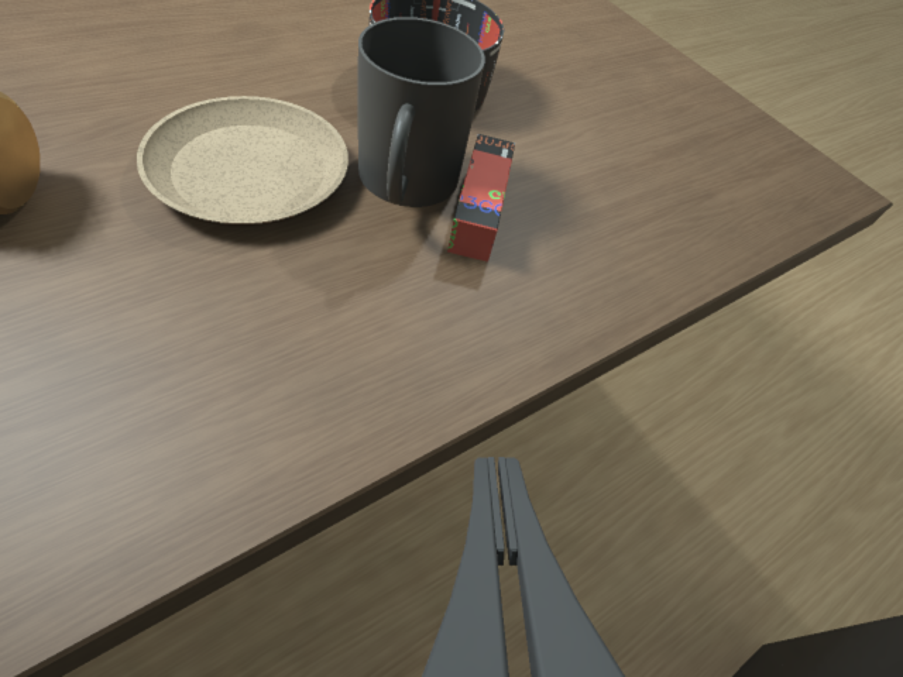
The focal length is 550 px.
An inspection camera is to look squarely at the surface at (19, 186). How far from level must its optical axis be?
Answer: Around 0 deg.
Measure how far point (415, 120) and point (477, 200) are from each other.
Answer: Around 3 inches.
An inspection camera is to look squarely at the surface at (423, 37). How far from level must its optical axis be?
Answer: Around 0 deg.
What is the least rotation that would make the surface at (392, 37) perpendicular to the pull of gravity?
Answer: Around 90 deg.
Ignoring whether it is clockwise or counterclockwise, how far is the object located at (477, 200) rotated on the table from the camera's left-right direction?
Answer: Around 79 deg.
